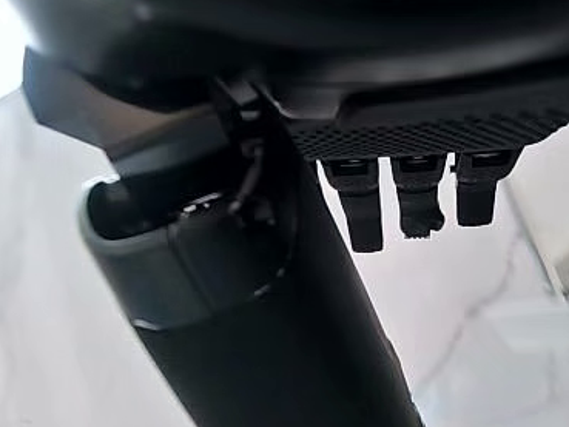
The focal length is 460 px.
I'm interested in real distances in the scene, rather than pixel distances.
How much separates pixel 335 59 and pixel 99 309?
2.722 feet

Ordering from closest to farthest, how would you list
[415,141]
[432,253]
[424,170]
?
[415,141] → [424,170] → [432,253]

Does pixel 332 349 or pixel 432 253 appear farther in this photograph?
pixel 432 253

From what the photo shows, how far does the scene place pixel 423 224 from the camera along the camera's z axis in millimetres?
156

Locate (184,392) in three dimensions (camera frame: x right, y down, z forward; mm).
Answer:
(-15, 27, 71)

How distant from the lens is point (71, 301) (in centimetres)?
83.4

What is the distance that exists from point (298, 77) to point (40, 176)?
0.964m

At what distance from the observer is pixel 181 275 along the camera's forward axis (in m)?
0.064

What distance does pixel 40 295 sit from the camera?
0.863m

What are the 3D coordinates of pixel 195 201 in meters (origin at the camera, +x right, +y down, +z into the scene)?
(-0.012, -0.001, 0.065)

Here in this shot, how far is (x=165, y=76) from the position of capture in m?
0.059

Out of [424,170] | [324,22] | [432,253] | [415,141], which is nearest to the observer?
[324,22]

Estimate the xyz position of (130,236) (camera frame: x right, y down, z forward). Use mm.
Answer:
(-20, 3, 66)

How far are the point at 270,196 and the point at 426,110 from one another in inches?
0.93

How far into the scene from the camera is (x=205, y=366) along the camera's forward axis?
69 mm

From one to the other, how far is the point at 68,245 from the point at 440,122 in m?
0.888

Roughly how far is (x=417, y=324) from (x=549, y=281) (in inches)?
7.39

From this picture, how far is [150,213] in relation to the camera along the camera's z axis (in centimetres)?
6.6

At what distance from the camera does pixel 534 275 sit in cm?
57.5

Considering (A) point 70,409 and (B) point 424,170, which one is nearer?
(B) point 424,170

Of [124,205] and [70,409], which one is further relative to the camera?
[70,409]

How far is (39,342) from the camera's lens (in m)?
0.839

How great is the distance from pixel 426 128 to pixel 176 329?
0.158ft
